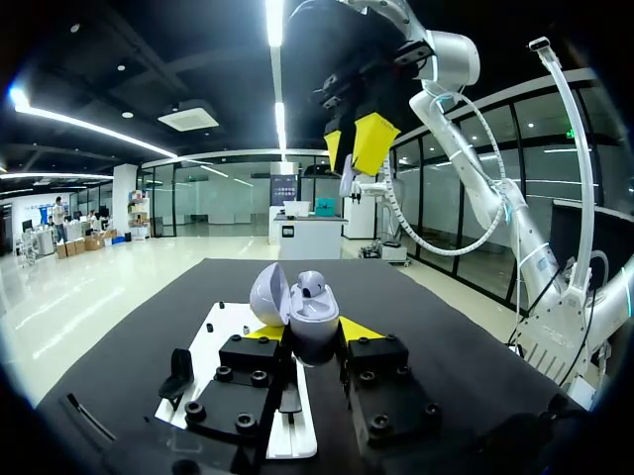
Question: At what distance from the camera does the point at x=185, y=239 appear (centimeters)? No need to be exact.
Answer: 437 cm

Question: At what distance from the camera does the point at x=256, y=248 appear (centimeters)? No need to be exact.
Answer: 368 cm

Question: At what distance from the camera does the point at x=196, y=242 appear (centimeters)? No need to be exact.
Answer: 407 cm

Question: At what distance from the camera does the point at x=369, y=165 appear (centimeters)? No need to be exact.
Answer: 13 cm

Question: At what distance from the camera does the point at x=348, y=354 appear (centimeters)? No need to be exact.
Answer: 8 cm

Question: At what distance from the camera does the point at x=174, y=122 appear (centimeters)? No need to be exact.
Answer: 261 cm

